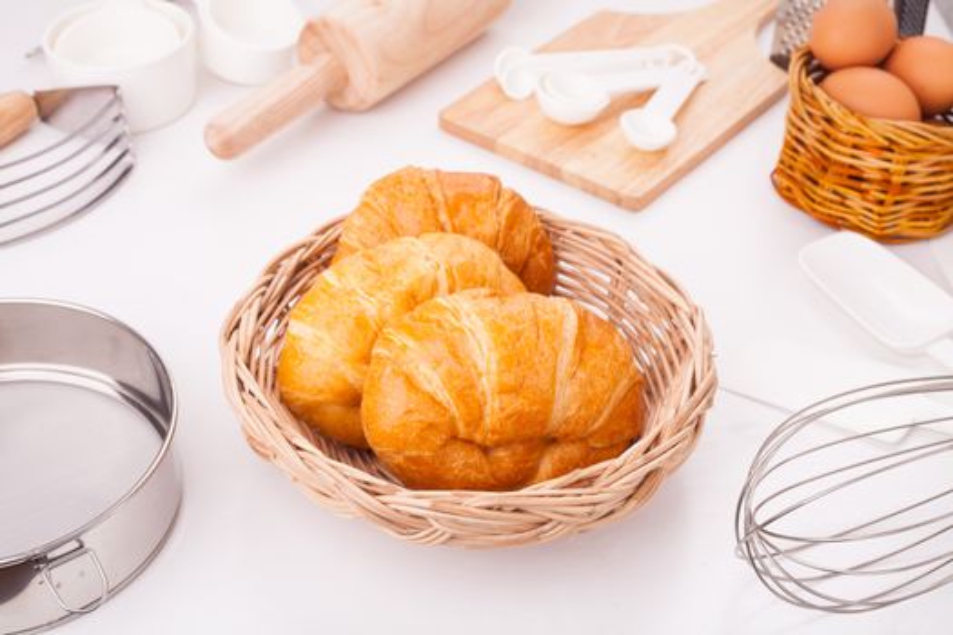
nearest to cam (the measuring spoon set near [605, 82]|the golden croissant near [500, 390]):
golden croissant
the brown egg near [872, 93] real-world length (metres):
0.054
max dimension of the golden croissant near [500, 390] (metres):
0.124
